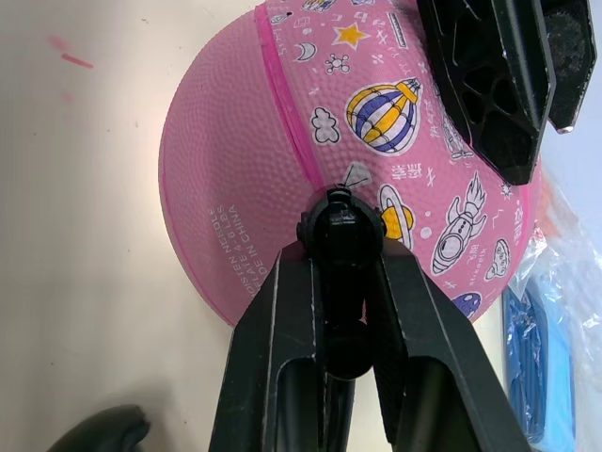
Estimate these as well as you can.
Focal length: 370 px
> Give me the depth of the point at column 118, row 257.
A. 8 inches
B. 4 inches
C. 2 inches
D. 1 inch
A. 8 inches
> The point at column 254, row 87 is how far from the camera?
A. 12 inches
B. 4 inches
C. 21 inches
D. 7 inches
B. 4 inches
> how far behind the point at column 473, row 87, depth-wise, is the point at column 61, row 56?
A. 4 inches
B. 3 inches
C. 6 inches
A. 4 inches
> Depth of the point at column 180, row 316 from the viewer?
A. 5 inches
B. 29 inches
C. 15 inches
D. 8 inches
D. 8 inches
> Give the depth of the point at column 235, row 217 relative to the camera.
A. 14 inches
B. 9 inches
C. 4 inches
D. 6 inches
C. 4 inches
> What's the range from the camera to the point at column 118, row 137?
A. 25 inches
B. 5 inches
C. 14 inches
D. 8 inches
D. 8 inches
